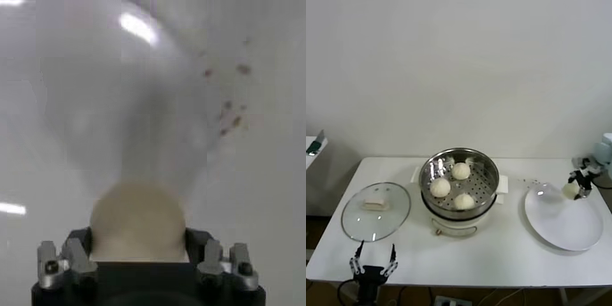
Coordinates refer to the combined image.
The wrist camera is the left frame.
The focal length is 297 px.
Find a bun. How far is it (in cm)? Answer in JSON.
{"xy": [136, 220], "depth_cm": 22.1}
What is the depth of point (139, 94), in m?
0.292
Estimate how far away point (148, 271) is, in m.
0.159
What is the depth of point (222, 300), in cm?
13.9
